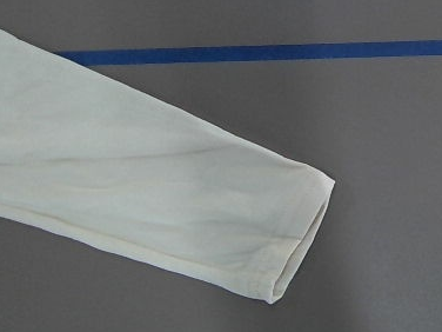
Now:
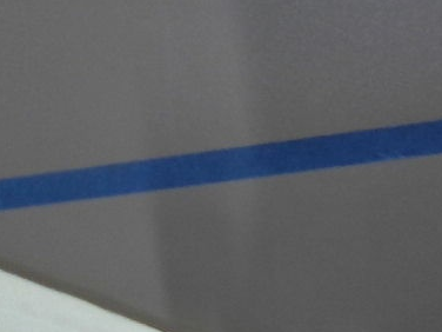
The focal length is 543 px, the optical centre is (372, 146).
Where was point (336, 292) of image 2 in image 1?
[296, 116]
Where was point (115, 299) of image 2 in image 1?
[192, 111]
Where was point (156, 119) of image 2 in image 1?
[218, 28]
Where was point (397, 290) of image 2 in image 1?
[323, 117]
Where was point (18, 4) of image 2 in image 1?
out of view
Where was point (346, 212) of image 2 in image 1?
[303, 80]
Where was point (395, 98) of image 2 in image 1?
[331, 31]
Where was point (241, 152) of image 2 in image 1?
[257, 48]
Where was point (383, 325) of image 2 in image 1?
[316, 132]
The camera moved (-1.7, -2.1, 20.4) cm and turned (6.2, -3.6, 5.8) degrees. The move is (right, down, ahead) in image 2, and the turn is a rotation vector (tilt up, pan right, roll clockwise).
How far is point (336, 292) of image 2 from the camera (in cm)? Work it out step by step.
Same point in image 1: (296, 116)
Lens distortion: small
Without the rotation = (296, 116) rotated by (-6.2, 3.6, -5.8) degrees = (331, 181)
Parallax in y = 181 - 292 = -111 px
Pixels from centre = 181 - 146 = 35 px
Depth = (focal length * move down - pixels from centre * move ahead) / parallax = (543 * (-2.1) - 35 * 20.4) / (-111) = (-1140.3 - 714) / (-111) = -1854.3 / (-111) = 16.7 cm
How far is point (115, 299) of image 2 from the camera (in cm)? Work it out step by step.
Same point in image 1: (192, 111)
Lens distortion: small
Without the rotation = (192, 111) rotated by (-6.2, 3.6, -5.8) degrees = (229, 186)
Parallax in x = 229 - 115 = 114 px
Pixels from centre = 229 - 372 = -143 px
Depth = (focal length * move right - pixels from centre * move ahead) / parallax = (543 * (-1.7) - (-143) * 20.4) / 114 = (-923.1 - (-2917.2)) / 114 = 1994.1 / 114 = 17.5 cm
